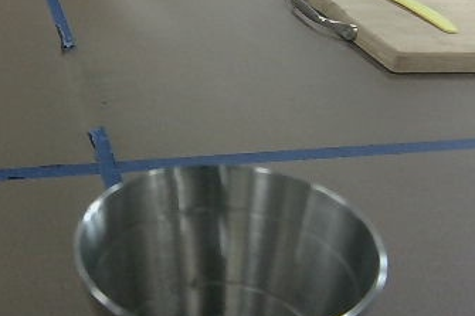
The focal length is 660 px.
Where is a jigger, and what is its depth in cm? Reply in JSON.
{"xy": [231, 279], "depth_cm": 17.9}
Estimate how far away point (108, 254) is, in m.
0.17
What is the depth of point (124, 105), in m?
0.40
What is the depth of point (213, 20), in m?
0.56
